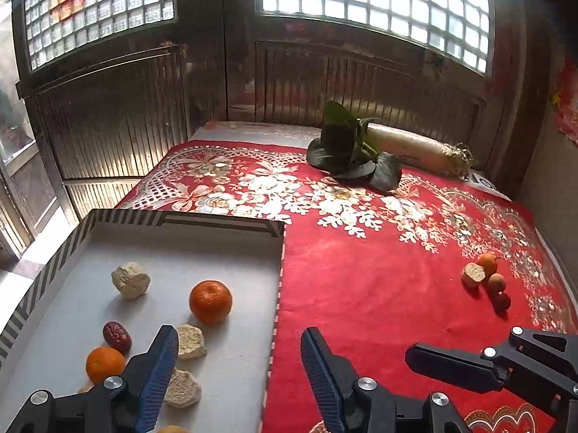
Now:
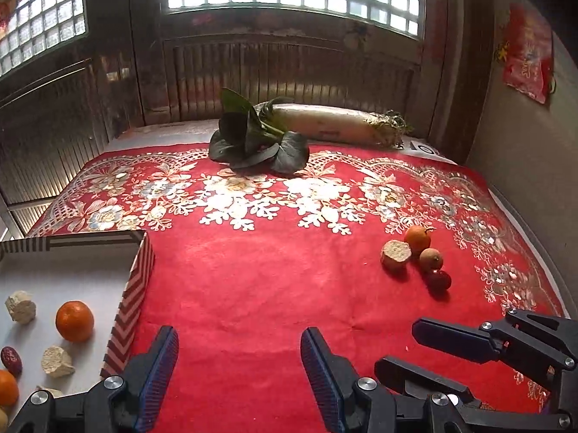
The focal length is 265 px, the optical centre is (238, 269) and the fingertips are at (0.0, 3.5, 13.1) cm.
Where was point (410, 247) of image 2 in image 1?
[484, 270]
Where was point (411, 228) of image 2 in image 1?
[482, 255]
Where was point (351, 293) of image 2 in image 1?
[444, 303]
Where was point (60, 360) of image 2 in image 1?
[198, 341]
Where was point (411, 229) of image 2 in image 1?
[483, 255]
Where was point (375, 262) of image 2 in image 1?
[457, 279]
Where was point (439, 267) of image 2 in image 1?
[503, 290]
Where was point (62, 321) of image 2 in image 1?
[202, 299]
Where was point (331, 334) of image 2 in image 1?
[432, 334]
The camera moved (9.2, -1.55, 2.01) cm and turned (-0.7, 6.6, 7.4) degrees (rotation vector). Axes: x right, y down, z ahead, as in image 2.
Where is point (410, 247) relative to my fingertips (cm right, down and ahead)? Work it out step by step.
In image 1: (484, 270)
Lens distortion: too large to triangulate
Depth ≈ 24.2 cm
Right of the camera ≈ 18.6 cm
Down from the camera ≈ -2.4 cm
Offset = (right, down, depth) - fingertips = (18.6, -2.4, 24.2) - (0.0, 3.5, 13.1) = (18.6, -5.9, 11.1) cm
Between the fingers? no
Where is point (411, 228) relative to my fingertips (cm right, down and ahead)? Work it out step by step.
In image 1: (482, 255)
Lens distortion: too large to triangulate
Depth ≈ 24.2 cm
Right of the camera ≈ 18.8 cm
Down from the camera ≈ -4.4 cm
Offset = (right, down, depth) - fingertips = (18.8, -4.4, 24.2) - (0.0, 3.5, 13.1) = (18.8, -7.9, 11.1) cm
Between the fingers? no
